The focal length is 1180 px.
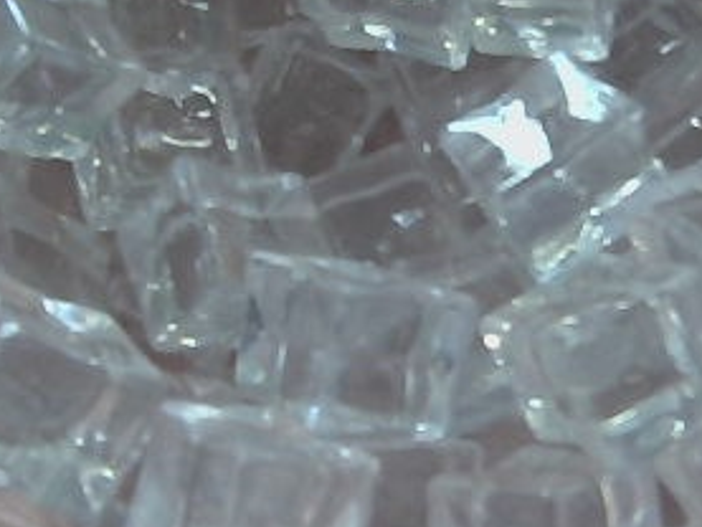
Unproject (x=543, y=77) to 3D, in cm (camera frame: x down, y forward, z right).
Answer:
(-3.1, 19.2, 3.2)

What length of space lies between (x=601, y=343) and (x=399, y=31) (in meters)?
0.070

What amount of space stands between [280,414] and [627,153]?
0.067 metres

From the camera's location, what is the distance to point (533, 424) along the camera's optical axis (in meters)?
0.165

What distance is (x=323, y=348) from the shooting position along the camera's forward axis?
0.176 metres

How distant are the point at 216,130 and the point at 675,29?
8.1 cm

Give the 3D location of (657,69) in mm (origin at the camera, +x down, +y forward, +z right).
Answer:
(-34, 200, 53)

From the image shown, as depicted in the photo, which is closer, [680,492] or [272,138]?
[680,492]

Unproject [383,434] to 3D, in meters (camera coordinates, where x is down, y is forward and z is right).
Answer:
(0.025, 0.170, 0.005)

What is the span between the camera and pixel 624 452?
0.523 feet

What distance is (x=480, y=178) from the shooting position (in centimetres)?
18.6

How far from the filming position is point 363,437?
0.168m

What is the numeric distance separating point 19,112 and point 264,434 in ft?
0.223

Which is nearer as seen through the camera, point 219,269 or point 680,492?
point 680,492

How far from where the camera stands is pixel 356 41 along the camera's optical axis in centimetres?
20.6

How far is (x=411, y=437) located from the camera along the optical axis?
0.560ft

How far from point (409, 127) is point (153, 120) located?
44 millimetres

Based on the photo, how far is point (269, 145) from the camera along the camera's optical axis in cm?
20.8

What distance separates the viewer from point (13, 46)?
18.8 centimetres
